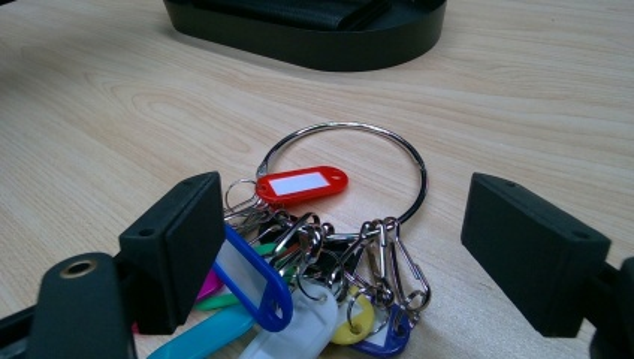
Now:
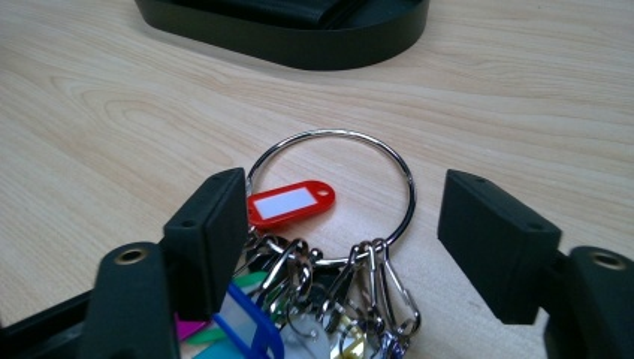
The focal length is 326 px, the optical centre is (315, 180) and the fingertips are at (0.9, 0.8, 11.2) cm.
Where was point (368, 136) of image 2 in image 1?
[382, 129]
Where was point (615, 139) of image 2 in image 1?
[631, 138]
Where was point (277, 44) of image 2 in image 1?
[298, 45]
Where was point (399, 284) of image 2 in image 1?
[409, 260]
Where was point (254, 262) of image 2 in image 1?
[265, 236]
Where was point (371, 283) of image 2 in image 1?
[381, 257]
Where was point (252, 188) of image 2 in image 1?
[268, 169]
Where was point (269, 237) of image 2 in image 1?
[282, 212]
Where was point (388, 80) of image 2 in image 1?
[402, 81]
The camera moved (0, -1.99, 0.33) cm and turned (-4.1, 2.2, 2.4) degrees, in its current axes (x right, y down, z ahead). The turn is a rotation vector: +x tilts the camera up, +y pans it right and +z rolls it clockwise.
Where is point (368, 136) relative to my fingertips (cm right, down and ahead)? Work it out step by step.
Match in image 1: (382, 129)
Lens distortion: small
With the camera's turn undone = (382, 129) rotated by (4.1, -2.2, -2.4) degrees = (367, 103)
Disparity in y = 103 - 136 = -33 px
Pixels from centre = 103 - 180 = -77 px
Depth = (focal length * move down - pixels from centre * move ahead) / disparity = (326 * (-1.99) - (-77) * 0.33) / (-33) = (-648.74 - (-25.41)) / (-33) = -623.33 / (-33) = 18.9 cm
Right of the camera = (x - centre x) * depth / focal length = (368 - 315) * 18.9 / 326 = 3.1 cm
Down from the camera = (y - centre y) * depth / focal length = (136 - 180) * 18.9 / 326 = -2.6 cm
Offset = (right, down, depth) - fingertips = (3.1, -2.6, 18.9) - (0.9, 0.8, 11.2) = (2.2, -3.4, 7.7) cm
Would the fingertips close on that exact spot? no
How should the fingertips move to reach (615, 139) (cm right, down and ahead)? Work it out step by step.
Match in image 1: (631, 138)
Lens distortion: small
With the camera's turn undone = (631, 138) rotated by (4.1, -2.2, -2.4) degrees = (609, 103)
Disparity in y = 103 - 139 = -36 px
Pixels from centre = 103 - 180 = -77 px
Depth = (focal length * move down - pixels from centre * move ahead) / disparity = (326 * (-1.99) - (-77) * 0.33) / (-36) = (-648.74 - (-25.41)) / (-36) = -623.33 / (-36) = 17.3 cm
Right of the camera ≈ 16.1 cm
Down from the camera ≈ -2.2 cm
Offset = (right, down, depth) - fingertips = (16.1, -2.2, 17.3) - (0.9, 0.8, 11.2) = (15.2, -3.0, 6.1) cm
Would the fingertips close on that exact spot? no
